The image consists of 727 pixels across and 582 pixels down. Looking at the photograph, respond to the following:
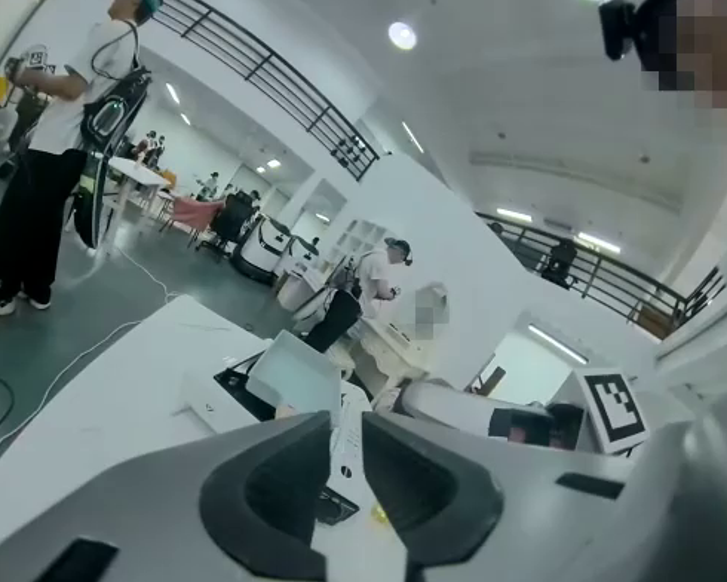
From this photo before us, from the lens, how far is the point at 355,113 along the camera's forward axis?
3690mm

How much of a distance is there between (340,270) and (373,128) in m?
4.146

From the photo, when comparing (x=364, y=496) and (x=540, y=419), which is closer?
(x=540, y=419)

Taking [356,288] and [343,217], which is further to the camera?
[343,217]

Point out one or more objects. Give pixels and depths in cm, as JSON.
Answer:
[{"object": "pan", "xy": [295, 371], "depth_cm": 40.9}]

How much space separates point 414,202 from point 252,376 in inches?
125.46

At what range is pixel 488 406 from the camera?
12.2cm

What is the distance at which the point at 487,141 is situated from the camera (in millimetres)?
4269

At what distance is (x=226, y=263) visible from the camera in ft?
10.001

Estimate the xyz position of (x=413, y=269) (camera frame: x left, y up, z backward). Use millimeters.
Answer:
(-583, 255, -2615)

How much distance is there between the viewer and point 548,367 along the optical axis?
10.056 ft

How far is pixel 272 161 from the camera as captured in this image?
397.4 centimetres

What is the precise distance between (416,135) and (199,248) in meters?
4.995

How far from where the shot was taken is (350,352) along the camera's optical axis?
234.7 centimetres

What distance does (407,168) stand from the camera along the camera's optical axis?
3450 millimetres

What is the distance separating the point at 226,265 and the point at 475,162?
595.8 centimetres

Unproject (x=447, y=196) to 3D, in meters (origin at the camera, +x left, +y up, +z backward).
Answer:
(-1.098, 1.232, -2.769)

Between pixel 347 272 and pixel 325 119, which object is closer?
pixel 347 272
